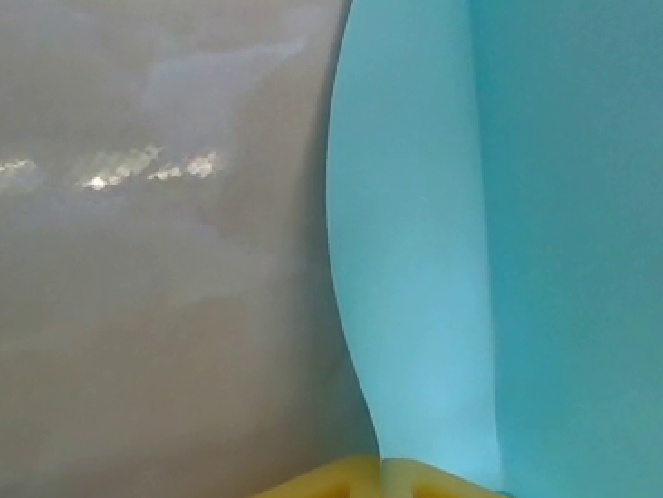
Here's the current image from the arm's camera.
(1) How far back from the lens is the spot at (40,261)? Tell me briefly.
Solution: 7.5cm or so.
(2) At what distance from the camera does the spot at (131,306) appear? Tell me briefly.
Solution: It's 8.1cm away.
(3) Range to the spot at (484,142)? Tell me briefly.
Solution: It's about 10.2cm away.
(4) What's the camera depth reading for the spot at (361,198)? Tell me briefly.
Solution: That's 9.5cm.
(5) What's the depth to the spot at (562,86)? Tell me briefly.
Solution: The spot at (562,86) sits about 9.0cm away.
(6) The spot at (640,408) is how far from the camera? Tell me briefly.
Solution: 9.0cm or so.
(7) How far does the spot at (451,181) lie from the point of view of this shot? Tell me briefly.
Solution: 10.1cm, roughly.
